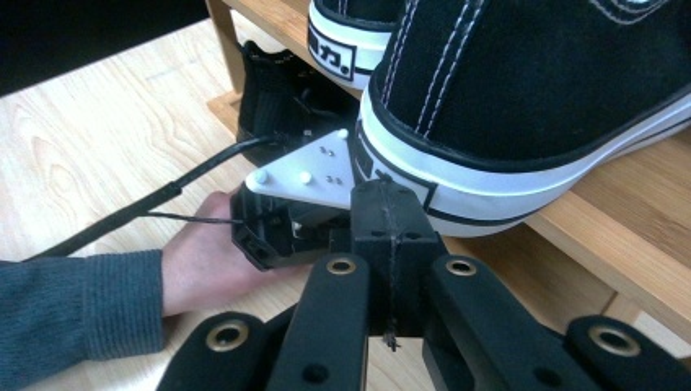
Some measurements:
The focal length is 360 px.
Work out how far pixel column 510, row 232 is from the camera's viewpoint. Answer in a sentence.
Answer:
The camera is separated from pixel column 510, row 232 by 34.1 centimeters.
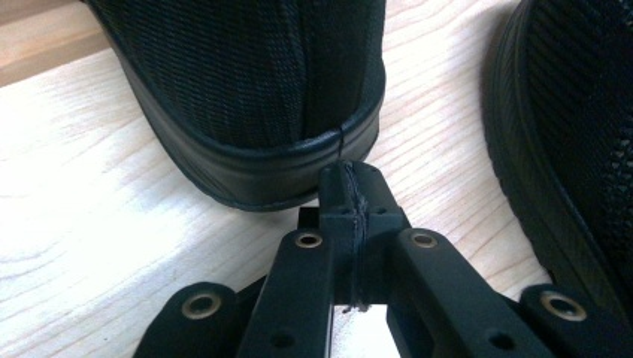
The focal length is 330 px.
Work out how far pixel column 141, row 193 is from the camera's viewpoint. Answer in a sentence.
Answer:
The camera is separated from pixel column 141, row 193 by 13.1 centimeters.
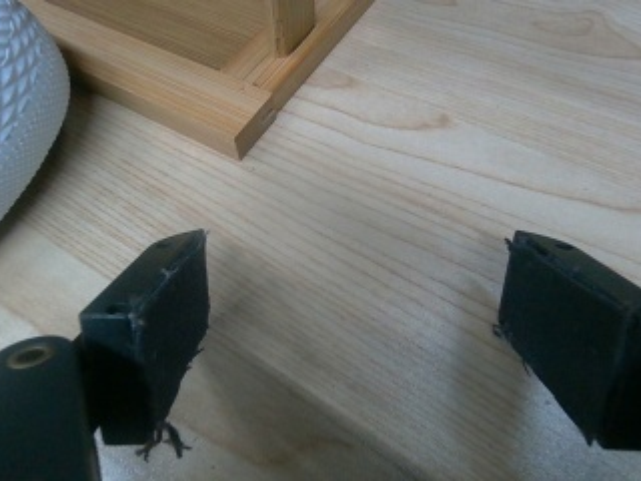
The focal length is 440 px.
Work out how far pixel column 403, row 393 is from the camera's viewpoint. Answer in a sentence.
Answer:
The camera is separated from pixel column 403, row 393 by 9.7 centimeters.
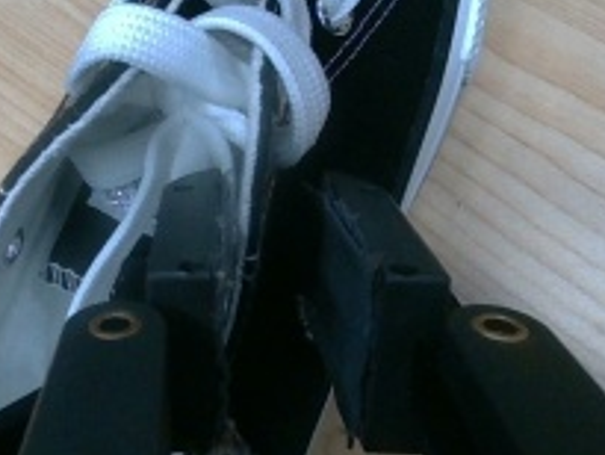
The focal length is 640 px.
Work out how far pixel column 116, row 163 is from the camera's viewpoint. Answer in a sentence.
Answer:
The camera is separated from pixel column 116, row 163 by 10.2 centimeters.
